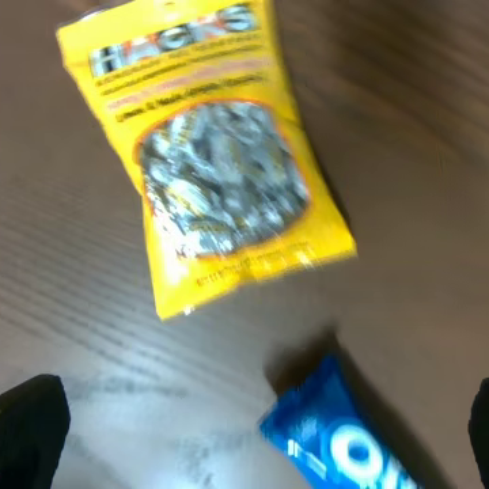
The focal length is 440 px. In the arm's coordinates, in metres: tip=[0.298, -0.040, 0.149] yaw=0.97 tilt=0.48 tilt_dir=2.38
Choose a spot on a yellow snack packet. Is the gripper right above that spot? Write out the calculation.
Yellow snack packet: at (173, 63)
Spot straight below the gripper: (240, 307)
Error right in the image ≈ -0.037 m
Error up in the image ≈ 0.128 m
Image right, in the arm's axes = (cos(yaw), sin(yaw)) = (cos(0.97), sin(0.97)) = (0.565, 0.825)
Image up, in the arm's axes = (-sin(yaw), cos(yaw)) = (-0.825, 0.565)
Move = error right * image right + error up * image up = -0.037 * (0.565, 0.825) + 0.128 * (-0.825, 0.565) = (-0.127, 0.042) m
Goal = tip + move = (0.298, -0.040) + (-0.127, 0.042) = (0.171, 0.002) m
Length of the move = sqrt((-0.127)^2 + 0.042^2) = 0.134 m
Lined up (within 0.02 m)? 0.134 >= 0.02, so no
